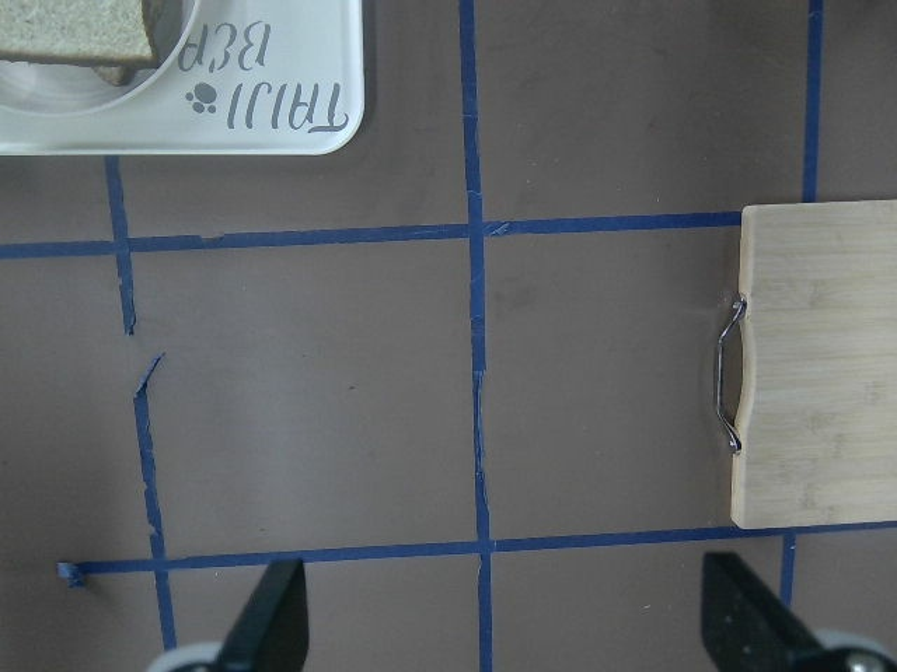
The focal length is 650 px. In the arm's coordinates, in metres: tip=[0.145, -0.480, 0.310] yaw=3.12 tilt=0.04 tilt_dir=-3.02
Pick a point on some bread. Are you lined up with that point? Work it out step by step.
Bread: pixel (110, 34)
Spot straight below the gripper: (454, 370)
Error right in the picture ≈ -0.203 m
Error up in the picture ≈ 0.217 m
Picture right, in the arm's axes = (cos(yaw), sin(yaw)) = (cos(3.12), sin(3.12)) = (-1.000, 0.022)
Picture up, in the arm's axes = (-sin(yaw), cos(yaw)) = (-0.022, -1.000)
Move = error right × picture right + error up × picture up = -0.203 × (-1.000, 0.022) + 0.217 × (-0.022, -1.000) = (0.198, -0.221) m
Target = tip + move = (0.145, -0.480) + (0.198, -0.221) = (0.343, -0.701) m
Length of the move = √(0.198² + (-0.221)²) = 0.297 m
Lined up (within 0.02 m)? 0.297 ≥ 0.02, so no
